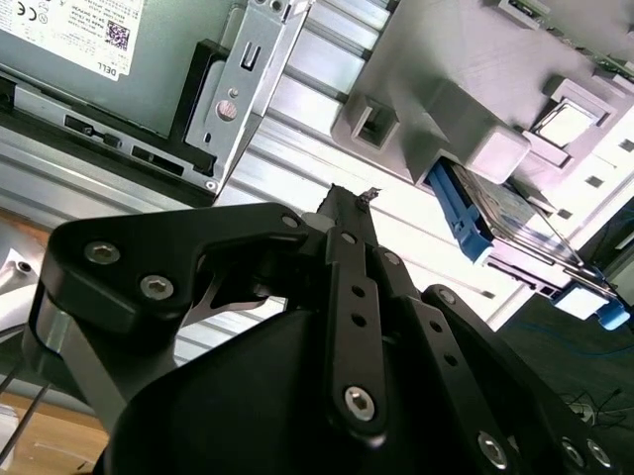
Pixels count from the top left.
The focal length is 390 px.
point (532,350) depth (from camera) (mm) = 1618
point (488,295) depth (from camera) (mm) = 452
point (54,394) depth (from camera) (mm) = 842
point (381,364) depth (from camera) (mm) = 74
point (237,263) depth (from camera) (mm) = 104
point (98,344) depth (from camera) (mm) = 70
